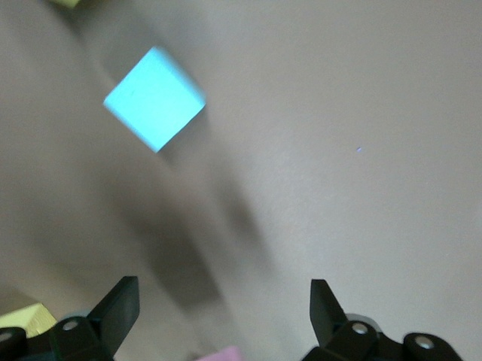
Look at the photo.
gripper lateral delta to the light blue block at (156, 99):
left 6 centimeters
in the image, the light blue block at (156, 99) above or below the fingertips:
above
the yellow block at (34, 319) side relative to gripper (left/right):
left
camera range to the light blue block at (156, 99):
24 centimeters
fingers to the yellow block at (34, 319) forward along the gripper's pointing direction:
19 centimeters
